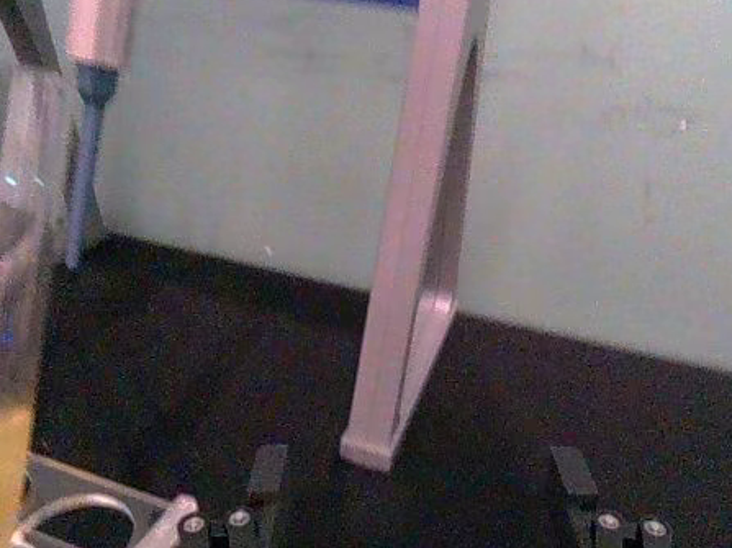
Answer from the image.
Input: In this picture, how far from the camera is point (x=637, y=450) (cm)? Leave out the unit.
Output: 34.2
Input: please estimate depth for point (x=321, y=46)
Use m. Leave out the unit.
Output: 0.427
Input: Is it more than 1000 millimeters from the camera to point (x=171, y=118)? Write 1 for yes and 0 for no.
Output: 0
